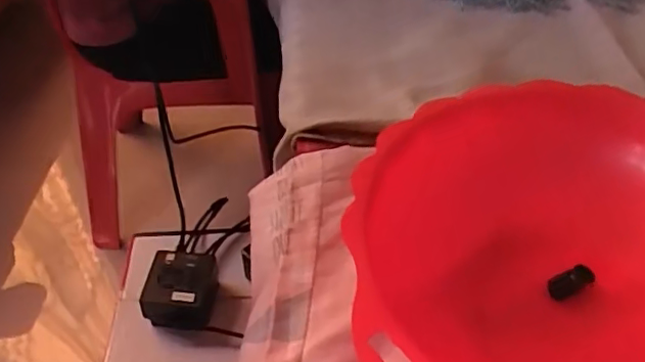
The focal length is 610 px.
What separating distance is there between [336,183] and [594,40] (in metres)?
0.33

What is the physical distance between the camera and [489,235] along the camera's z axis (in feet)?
1.22

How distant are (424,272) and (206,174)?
3.035 ft

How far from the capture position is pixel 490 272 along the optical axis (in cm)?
35.8

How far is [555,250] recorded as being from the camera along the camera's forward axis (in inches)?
14.45

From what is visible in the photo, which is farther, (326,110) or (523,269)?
(326,110)

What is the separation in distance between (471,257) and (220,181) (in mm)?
915

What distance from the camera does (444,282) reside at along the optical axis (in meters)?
0.35

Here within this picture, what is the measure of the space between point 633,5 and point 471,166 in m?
0.36

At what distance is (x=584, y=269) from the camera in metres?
0.36

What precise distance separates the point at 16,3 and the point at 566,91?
880 millimetres

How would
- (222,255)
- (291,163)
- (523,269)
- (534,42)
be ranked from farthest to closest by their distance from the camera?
1. (222,255)
2. (534,42)
3. (291,163)
4. (523,269)

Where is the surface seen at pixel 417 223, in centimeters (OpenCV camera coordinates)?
(5.5, 2.5, 35.4)

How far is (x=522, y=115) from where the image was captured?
1.234 ft

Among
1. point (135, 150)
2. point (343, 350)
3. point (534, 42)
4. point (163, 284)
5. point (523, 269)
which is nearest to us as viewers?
point (343, 350)

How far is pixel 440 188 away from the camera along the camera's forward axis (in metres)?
0.37

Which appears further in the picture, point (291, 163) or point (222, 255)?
point (222, 255)

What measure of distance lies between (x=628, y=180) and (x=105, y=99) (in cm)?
72.6

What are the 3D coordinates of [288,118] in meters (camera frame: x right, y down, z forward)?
(-0.028, -0.052, 0.501)

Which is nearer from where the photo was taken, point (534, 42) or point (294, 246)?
point (294, 246)

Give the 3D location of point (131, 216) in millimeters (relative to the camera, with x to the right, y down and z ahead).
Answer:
(-398, 73, 1268)

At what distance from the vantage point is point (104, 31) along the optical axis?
29.09 inches

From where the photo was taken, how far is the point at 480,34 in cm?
56.3
